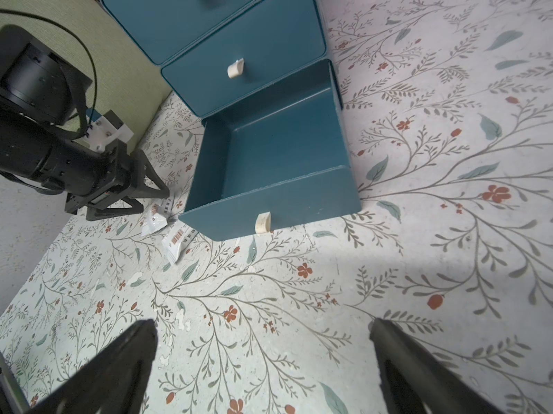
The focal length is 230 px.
- distance from the spot at pixel <129, 90> to the spot at pixel <28, 281> in centimetres? Just the number.
= 47.9
- Would you say the spot at pixel <224, 154> sits under 80 cm away from the camera? (yes/no)
= yes
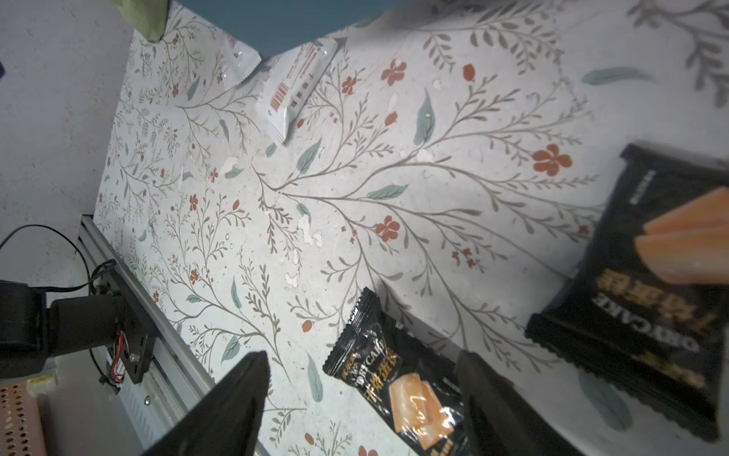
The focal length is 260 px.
- distance from the spot at pixel <148, 410> to the spot at pixel <231, 314> in centimetres? Just the number.
= 19.6
- Would you say the spot at pixel <524, 326> sits under 7 cm away from the camera? (yes/no)
= no
